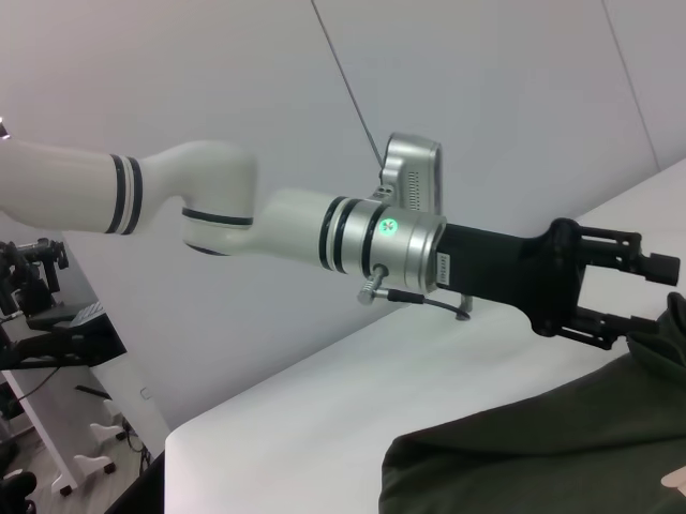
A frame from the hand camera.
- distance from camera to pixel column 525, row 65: 908 millimeters
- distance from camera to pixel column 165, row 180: 512 millimeters
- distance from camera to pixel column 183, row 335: 824 millimeters
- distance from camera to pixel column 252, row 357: 848 millimeters
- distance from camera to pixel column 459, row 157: 898 millimeters
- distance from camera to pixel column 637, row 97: 958 millimeters
